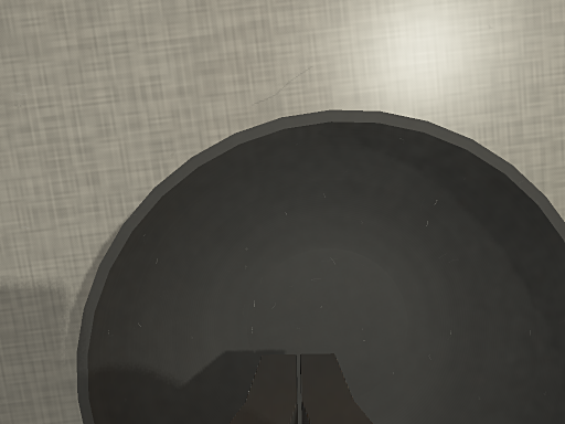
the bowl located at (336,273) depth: 0.171 metres
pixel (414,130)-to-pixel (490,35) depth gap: 0.041 metres
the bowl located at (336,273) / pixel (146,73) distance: 0.095 metres
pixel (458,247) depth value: 0.161 metres
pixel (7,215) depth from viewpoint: 0.170 metres
